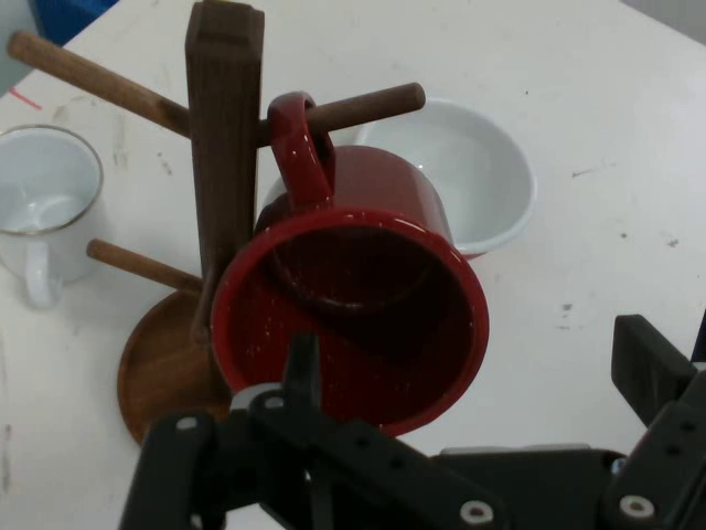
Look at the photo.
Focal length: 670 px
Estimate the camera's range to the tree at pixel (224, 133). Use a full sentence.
The tree at pixel (224, 133) lies at roughly 221 mm from the camera.
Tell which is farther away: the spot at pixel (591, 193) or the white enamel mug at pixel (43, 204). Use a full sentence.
Between the spot at pixel (591, 193) and the white enamel mug at pixel (43, 204), the one lying at greater depth is the spot at pixel (591, 193).
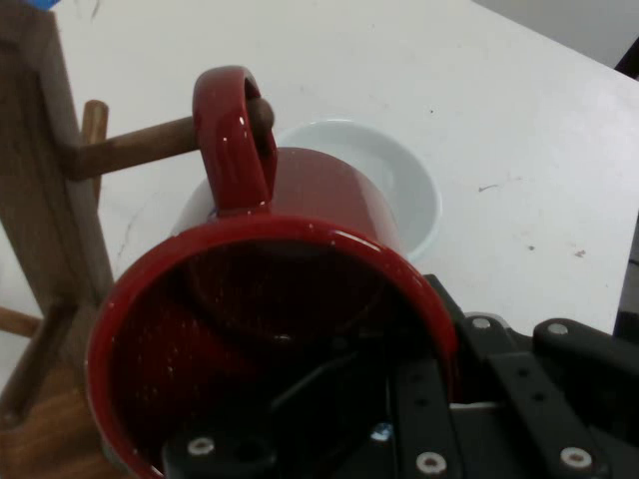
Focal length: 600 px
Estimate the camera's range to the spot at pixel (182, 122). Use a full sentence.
The spot at pixel (182, 122) lies at roughly 167 mm from the camera.
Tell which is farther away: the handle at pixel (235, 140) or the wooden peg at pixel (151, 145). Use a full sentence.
Between the handle at pixel (235, 140) and the wooden peg at pixel (151, 145), the one lying at greater depth is the wooden peg.
